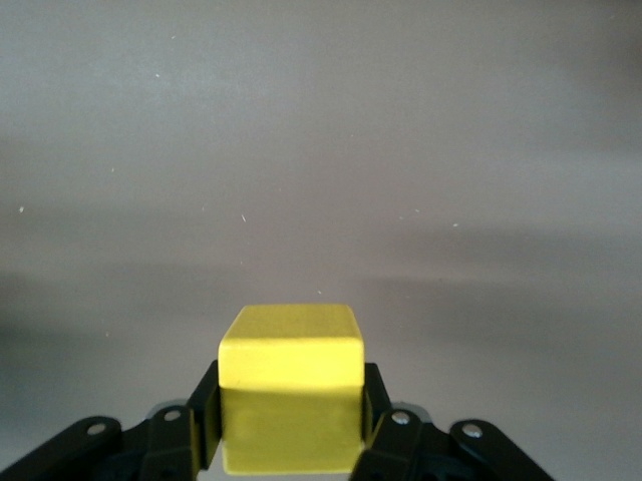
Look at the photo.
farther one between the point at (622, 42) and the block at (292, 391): the point at (622, 42)
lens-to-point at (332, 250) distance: 0.36 m
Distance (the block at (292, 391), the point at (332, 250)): 0.23 m
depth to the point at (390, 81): 0.32 m
